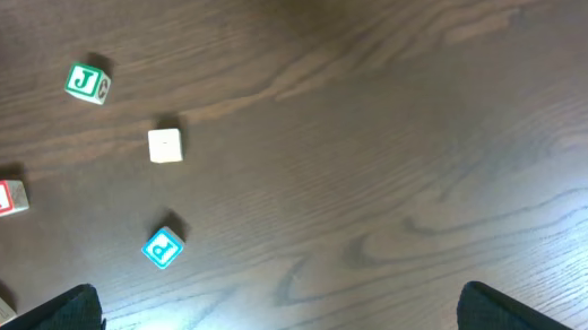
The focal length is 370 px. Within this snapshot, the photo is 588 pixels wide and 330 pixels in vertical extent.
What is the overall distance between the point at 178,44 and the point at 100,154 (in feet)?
0.48

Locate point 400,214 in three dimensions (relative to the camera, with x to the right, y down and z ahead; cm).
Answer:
(12.7, 5.9, 44.4)

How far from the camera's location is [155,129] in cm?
39.3

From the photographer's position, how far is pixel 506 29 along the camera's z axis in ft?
1.62

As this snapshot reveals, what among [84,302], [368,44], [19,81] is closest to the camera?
[84,302]

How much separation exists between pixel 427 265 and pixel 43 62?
19.25 inches

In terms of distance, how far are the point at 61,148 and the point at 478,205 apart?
0.49 metres

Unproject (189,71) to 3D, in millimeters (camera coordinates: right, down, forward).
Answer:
(-117, -104, 405)

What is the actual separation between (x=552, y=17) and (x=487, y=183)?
24.3cm

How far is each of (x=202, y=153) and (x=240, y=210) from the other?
0.08 meters

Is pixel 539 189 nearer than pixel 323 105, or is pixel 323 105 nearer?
pixel 323 105

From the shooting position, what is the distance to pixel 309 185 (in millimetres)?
424

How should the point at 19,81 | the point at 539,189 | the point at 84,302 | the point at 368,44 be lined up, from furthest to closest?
the point at 539,189 → the point at 368,44 → the point at 19,81 → the point at 84,302

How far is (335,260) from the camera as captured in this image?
42.4 cm

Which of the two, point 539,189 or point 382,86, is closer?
point 382,86

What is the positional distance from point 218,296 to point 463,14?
17.96 inches

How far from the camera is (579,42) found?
51.4cm

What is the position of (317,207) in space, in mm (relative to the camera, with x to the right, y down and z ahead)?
(26, 49, 424)

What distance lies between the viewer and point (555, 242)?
0.49 metres

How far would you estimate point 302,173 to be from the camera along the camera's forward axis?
1.389 feet

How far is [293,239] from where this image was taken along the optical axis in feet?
1.36

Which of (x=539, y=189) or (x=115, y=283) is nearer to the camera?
(x=115, y=283)

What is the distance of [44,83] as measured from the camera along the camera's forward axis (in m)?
0.37
